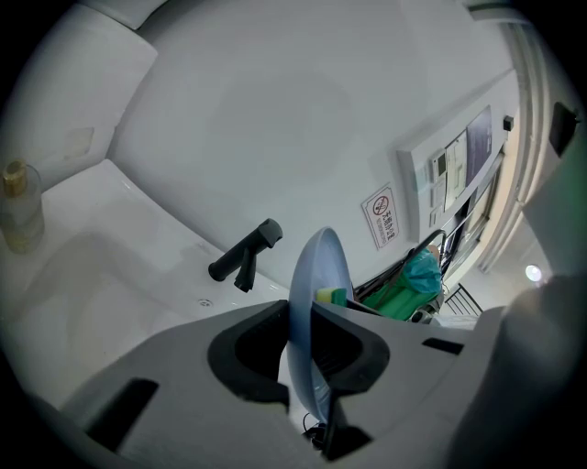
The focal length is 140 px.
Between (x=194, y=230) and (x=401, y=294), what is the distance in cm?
89.4

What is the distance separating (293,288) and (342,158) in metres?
0.31

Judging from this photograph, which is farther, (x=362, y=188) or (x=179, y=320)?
(x=362, y=188)

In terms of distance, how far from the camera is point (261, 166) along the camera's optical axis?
266 millimetres

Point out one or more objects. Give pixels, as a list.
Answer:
- plate (318, 274)

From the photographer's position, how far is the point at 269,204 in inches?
12.48

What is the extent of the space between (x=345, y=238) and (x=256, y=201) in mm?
295

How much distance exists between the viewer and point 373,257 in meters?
0.52

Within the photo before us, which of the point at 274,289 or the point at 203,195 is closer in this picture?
the point at 203,195

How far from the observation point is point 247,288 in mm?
179

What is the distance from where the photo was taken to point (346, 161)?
296mm

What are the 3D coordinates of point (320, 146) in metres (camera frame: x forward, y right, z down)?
(0.266, 0.059, -0.189)

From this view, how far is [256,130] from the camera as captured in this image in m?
0.22

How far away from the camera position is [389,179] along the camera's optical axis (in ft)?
1.13

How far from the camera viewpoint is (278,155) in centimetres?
26.0

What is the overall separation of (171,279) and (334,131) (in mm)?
437

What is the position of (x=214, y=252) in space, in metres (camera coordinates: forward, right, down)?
(0.303, -0.189, 0.045)

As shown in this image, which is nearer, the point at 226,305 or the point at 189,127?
the point at 189,127
